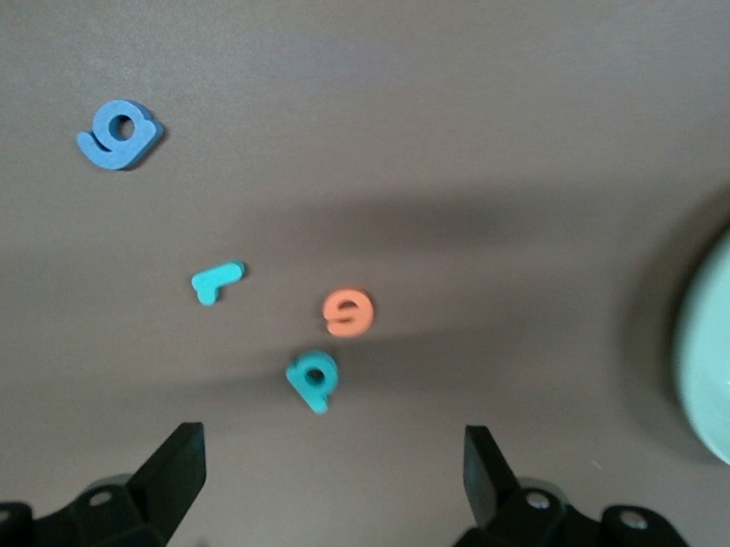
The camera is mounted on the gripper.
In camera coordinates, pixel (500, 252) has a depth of 0.235 m.
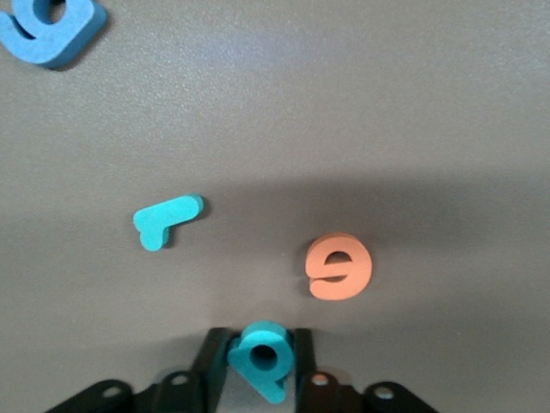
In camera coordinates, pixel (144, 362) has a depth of 0.158 m.
